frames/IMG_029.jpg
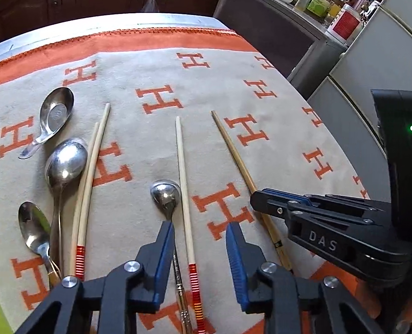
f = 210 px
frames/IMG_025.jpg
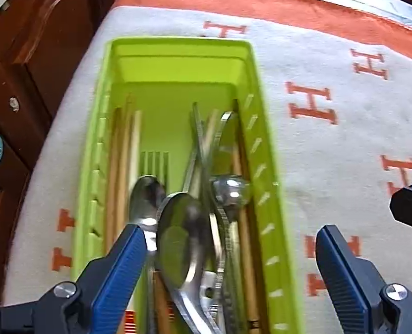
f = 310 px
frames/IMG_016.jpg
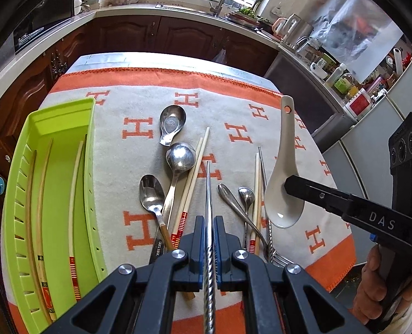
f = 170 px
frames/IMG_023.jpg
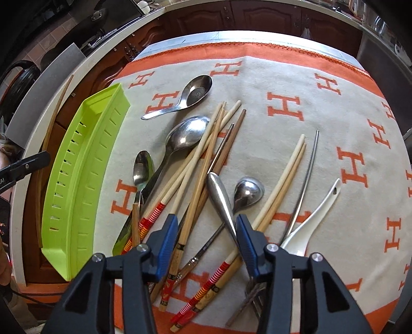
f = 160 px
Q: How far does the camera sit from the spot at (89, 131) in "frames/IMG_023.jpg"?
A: About 9.4 inches
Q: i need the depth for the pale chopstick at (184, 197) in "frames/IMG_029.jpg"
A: About 7.2 inches
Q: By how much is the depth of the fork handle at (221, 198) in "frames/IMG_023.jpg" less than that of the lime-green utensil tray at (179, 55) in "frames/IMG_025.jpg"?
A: 3.9 inches
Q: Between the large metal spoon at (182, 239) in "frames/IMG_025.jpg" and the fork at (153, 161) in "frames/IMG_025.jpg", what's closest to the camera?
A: The large metal spoon
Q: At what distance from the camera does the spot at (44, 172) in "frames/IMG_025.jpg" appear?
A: About 8.4 inches
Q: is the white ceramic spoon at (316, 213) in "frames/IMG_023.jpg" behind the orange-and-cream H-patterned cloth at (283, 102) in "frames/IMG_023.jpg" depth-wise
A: No
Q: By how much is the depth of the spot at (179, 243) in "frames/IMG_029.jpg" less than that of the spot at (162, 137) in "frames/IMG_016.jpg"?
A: 3.0 inches
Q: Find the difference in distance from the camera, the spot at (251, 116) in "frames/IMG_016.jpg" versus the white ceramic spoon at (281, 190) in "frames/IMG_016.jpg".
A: About 8.0 inches
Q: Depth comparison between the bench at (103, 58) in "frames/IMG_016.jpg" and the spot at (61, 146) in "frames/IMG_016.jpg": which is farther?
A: The bench at (103, 58) in "frames/IMG_016.jpg"
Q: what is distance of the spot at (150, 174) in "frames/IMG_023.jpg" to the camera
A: About 6.5 inches
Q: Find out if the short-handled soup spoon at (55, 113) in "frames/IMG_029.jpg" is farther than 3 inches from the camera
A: Yes
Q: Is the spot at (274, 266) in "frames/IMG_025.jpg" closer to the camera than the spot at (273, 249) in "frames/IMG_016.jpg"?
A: Yes
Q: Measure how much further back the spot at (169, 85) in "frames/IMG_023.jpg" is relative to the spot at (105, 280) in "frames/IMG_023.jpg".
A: About 6.8 inches
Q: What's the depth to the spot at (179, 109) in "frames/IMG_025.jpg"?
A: About 9.7 inches
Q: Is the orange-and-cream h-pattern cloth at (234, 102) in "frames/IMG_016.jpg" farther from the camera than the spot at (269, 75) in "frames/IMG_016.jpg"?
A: No
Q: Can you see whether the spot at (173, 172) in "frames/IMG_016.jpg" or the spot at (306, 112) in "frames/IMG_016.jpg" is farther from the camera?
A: The spot at (306, 112) in "frames/IMG_016.jpg"
